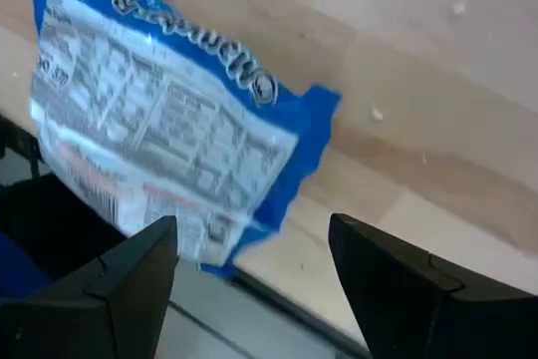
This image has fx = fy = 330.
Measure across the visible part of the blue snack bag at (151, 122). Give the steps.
Actual size ≈ 12.9 cm
Opposite edges: (38, 63), (294, 196)
Size in pixels = √((294 - 38)² + (196 - 63)²) = 288 px
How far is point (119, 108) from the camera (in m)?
0.124
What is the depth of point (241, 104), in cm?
10.9
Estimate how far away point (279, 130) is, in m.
0.111
